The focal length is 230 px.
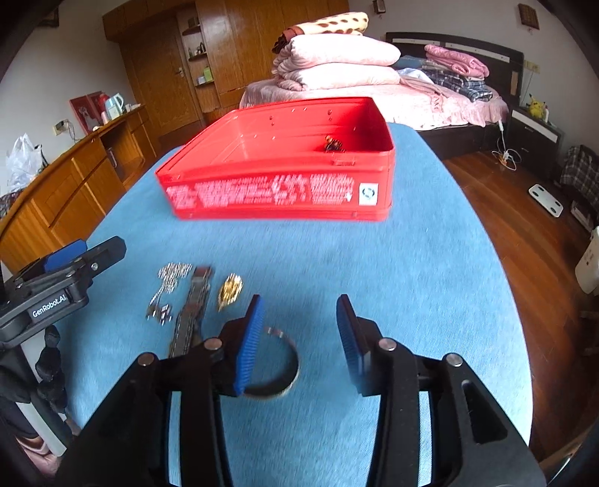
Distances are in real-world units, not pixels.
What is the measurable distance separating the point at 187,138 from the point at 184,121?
0.951 m

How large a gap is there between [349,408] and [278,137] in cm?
39.9

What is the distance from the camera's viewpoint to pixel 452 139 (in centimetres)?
109.8

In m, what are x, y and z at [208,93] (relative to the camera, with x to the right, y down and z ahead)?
(-1.355, -2.226, 2.641)

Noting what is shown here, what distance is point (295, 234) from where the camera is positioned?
20.4 centimetres

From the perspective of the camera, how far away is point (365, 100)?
29.7 centimetres

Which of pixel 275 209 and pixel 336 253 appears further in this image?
pixel 275 209

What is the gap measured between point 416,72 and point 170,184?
165.0 cm

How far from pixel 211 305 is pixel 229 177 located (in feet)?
0.365

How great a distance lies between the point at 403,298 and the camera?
14.5cm

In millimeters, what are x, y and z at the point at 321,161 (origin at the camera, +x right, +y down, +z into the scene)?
(16, -64, 167)

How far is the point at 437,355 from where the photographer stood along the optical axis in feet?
0.369

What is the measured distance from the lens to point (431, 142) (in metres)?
1.060

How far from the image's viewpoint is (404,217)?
0.199 meters

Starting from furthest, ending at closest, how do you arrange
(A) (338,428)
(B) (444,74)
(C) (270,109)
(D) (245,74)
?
(D) (245,74) > (B) (444,74) > (C) (270,109) > (A) (338,428)

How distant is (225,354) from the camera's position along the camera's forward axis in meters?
0.070

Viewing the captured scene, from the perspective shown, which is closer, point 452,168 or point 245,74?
point 452,168

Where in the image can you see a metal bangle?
[279,369]

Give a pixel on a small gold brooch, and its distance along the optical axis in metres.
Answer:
[229, 290], 0.165 metres

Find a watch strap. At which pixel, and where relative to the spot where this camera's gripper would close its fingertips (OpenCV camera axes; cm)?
(193, 311), offset (-8.1, 1.2, 2.3)

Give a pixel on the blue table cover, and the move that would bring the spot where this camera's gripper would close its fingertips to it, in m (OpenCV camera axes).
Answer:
(374, 270), offset (0.054, -0.018, 0.036)

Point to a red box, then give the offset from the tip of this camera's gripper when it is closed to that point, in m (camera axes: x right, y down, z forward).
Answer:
(285,195), offset (-0.015, -0.080, 0.068)
